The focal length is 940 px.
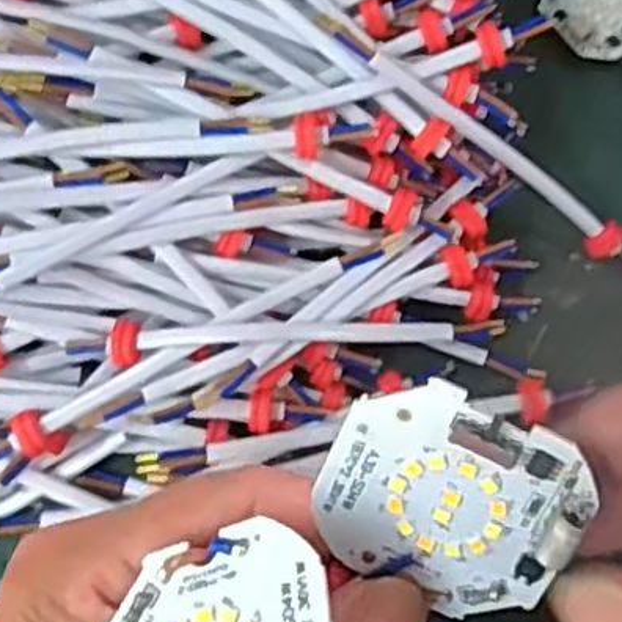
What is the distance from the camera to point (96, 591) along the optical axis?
187 millimetres

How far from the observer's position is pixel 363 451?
0.594 ft

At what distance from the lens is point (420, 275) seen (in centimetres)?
29.5

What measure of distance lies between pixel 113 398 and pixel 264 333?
4.8 cm

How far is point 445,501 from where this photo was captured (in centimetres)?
18.1

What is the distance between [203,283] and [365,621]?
13.1 centimetres

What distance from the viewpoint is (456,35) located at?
0.285 m

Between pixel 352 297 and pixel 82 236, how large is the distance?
81 mm

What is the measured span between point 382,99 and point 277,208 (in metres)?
0.046

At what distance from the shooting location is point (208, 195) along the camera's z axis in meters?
0.282

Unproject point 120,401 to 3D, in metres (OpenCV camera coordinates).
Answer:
(-0.056, 0.025, 0.291)

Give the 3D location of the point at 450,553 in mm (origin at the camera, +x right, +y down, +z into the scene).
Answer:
(27, 45, 186)

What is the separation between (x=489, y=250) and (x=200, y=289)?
0.092 meters

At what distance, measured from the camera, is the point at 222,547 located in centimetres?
17.9

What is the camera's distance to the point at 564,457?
170 mm

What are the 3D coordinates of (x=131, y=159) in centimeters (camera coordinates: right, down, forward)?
(-5.2, -4.5, 27.8)

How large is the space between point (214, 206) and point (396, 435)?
0.414 feet

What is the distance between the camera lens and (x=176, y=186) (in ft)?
0.917
